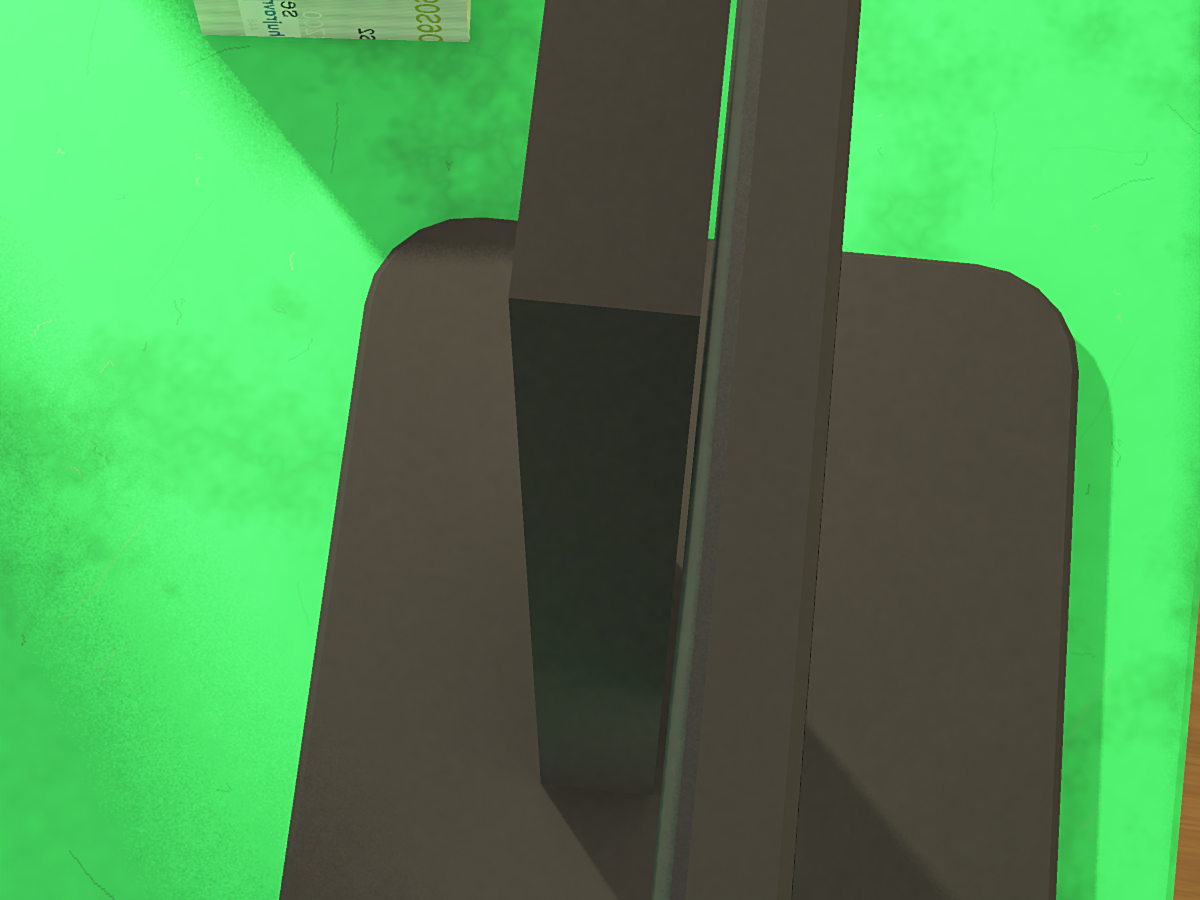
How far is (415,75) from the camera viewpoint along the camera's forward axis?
0.679 metres

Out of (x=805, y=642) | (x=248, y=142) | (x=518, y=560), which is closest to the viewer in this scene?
(x=805, y=642)

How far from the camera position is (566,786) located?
0.606 meters

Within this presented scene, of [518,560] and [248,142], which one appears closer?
[518,560]

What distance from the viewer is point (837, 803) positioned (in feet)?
1.986

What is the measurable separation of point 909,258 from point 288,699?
0.592 ft

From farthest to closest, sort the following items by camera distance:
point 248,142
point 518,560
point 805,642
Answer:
1. point 248,142
2. point 518,560
3. point 805,642

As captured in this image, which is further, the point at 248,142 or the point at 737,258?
the point at 248,142

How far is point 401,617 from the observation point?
0.620 meters

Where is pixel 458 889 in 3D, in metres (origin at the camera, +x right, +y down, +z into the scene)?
(-0.031, 0.096, 0.598)

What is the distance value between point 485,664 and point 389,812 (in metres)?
0.040

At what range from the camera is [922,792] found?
606 millimetres

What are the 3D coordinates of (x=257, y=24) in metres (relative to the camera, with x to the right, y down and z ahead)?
(-0.085, -0.105, 0.676)

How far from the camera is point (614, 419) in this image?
0.391 metres

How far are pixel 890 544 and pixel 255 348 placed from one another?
0.520 ft

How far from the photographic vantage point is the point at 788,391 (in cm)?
19.2

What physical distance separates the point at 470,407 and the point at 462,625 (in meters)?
0.053

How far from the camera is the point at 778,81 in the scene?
201 millimetres

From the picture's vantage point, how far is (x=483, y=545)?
0.626 metres

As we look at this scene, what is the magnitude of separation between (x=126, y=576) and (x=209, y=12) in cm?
14.3

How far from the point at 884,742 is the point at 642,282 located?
277mm

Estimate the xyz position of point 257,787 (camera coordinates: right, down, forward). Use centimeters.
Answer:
(-7.7, 7.6, 61.6)

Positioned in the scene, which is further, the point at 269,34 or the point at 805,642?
the point at 269,34
